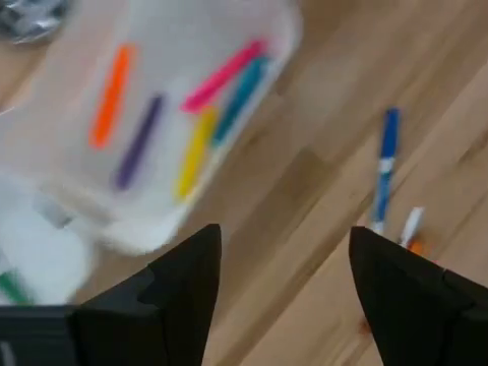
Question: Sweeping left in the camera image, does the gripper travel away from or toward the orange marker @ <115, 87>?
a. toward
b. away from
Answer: a

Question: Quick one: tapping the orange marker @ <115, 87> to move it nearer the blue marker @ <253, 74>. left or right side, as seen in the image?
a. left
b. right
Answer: a

